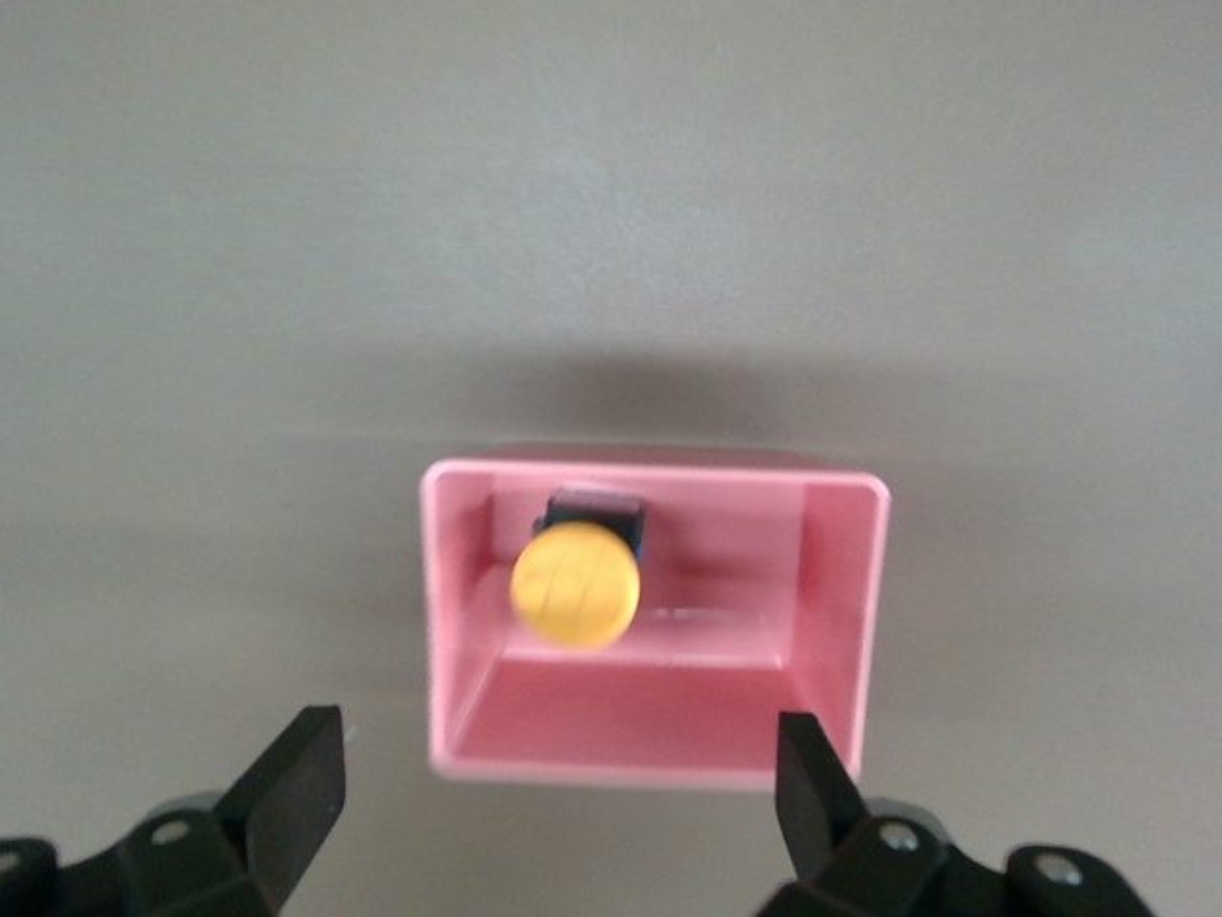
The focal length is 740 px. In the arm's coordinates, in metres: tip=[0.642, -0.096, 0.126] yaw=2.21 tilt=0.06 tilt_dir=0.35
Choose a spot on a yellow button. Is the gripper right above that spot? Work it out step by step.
Yellow button: at (573, 585)
Where the gripper would land: (581, 624)
Offset right in the picture: about -0.002 m
Offset up in the picture: about 0.012 m
Picture right, in the arm's axes = (cos(yaw), sin(yaw)) = (cos(2.21), sin(2.21)) = (-0.597, 0.803)
Picture up, in the arm's axes = (-sin(yaw), cos(yaw)) = (-0.803, -0.597)
Move = offset right * picture right + offset up * picture up = -0.002 * (-0.597, 0.803) + 0.012 * (-0.803, -0.597) = (-0.008, -0.009) m
Goal = tip + move = (0.642, -0.096) + (-0.008, -0.009) = (0.634, -0.105) m
Distance to move = sqrt((-0.008)^2 + (-0.009)^2) = 0.012 m
Lined up (within 0.02 m)? 0.012 < 0.02, so yes
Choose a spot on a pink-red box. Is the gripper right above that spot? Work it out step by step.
Pink-red box: at (842, 612)
Where the gripper would land: (581, 624)
Offset right in the picture: about 0.089 m
Offset up in the picture: about -0.010 m
Picture right, in the arm's axes = (cos(yaw), sin(yaw)) = (cos(2.21), sin(2.21)) = (-0.597, 0.803)
Picture up, in the arm's axes = (-sin(yaw), cos(yaw)) = (-0.803, -0.597)
Move = offset right * picture right + offset up * picture up = 0.089 * (-0.597, 0.803) + (-0.010) * (-0.803, -0.597) = (-0.045, 0.077) m
Goal = tip + move = (0.642, -0.096) + (-0.045, 0.077) = (0.597, -0.019) m
Distance to move = sqrt((-0.045)^2 + 0.077^2) = 0.089 m
Lined up (within 0.02 m)? 0.089 >= 0.02, so no
